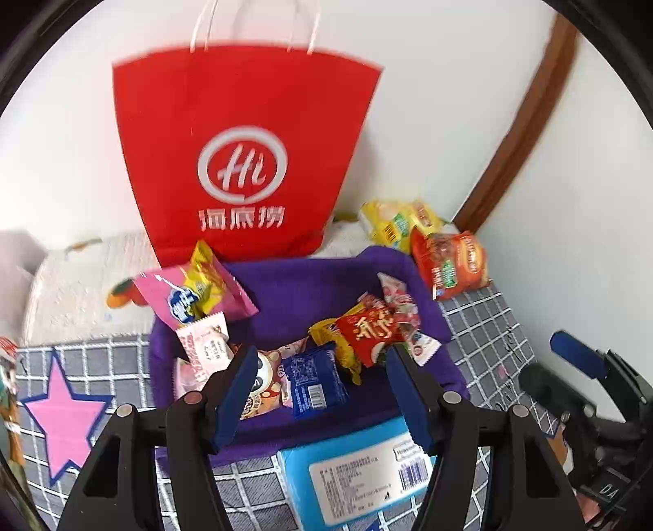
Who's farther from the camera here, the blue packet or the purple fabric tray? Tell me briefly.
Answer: My answer is the purple fabric tray.
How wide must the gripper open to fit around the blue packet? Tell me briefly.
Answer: Best guess: 0.043m.
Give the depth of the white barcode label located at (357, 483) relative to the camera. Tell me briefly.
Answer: 0.162m.
